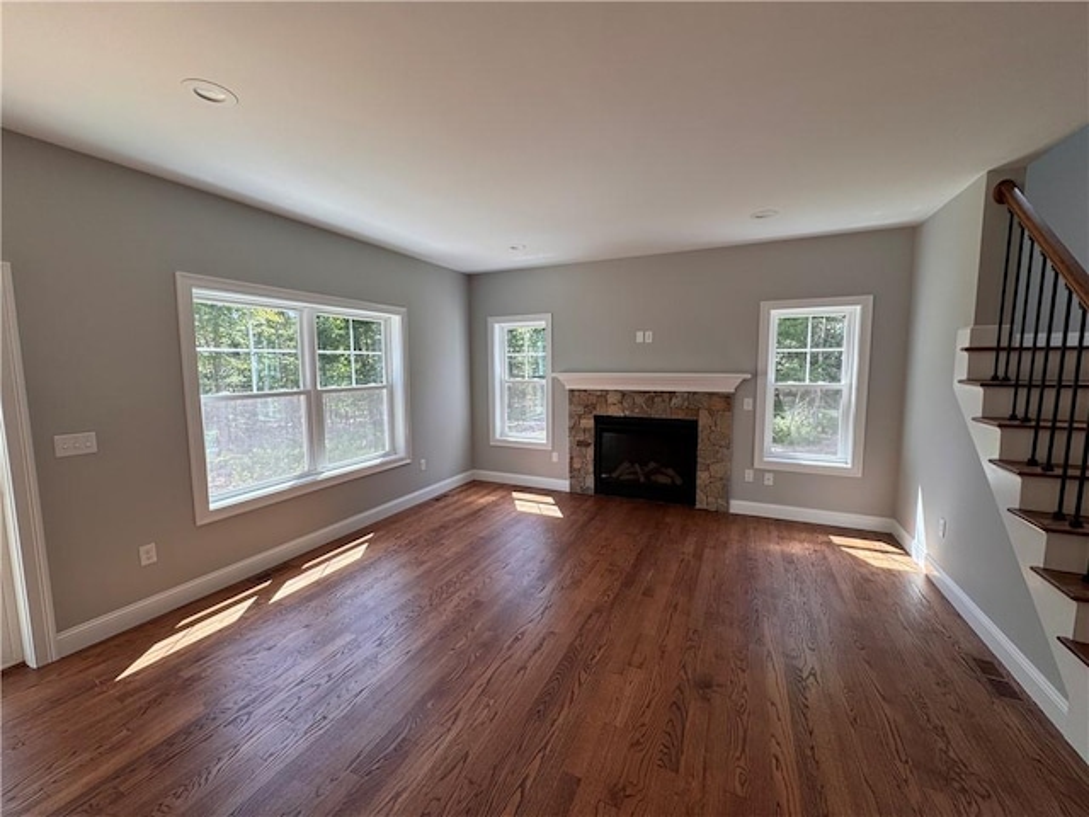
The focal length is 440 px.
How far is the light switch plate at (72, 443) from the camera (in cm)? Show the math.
Endpoints: (53, 446), (97, 442)
Actual span ≈ 22.7 cm
Span in the image = √((97 - 53)² + (446 - 442)²) = 44 px
Depth = focal length × actual span / span in the image = 440 × 22.7 / 44 = 227.0 cm
